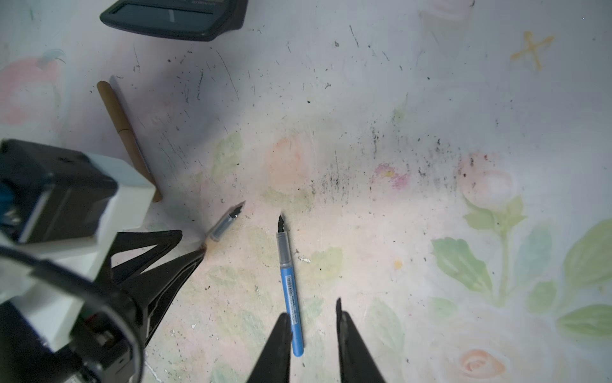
distance from camera to the spot at (525, 304) (inches) = 6
depth gap the spot at (482, 99) vs the spot at (67, 157) (inches) = 3
the spot at (411, 118) range from camera (inches) = 7
